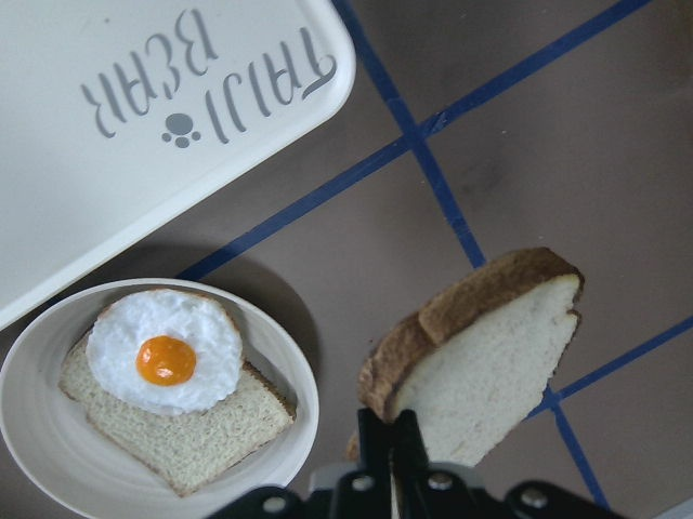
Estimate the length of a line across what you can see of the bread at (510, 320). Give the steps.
Physical size ~ 6.8 cm
Opposite edges: (417, 414), (568, 263)
Apparent size = sqrt((568 - 417)**2 + (414 - 263)**2) = 214 px
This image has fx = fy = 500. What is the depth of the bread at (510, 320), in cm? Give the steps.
Distance = focal length * physical size / apparent size = 500 * 6.8 / 214 = 15.9 cm
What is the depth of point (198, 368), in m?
0.309
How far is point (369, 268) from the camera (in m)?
0.334
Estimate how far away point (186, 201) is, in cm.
29.4
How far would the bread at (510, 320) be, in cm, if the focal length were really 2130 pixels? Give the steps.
Distance = focal length * physical size / apparent size = 2130 * 6.8 / 214 = 67.7 cm
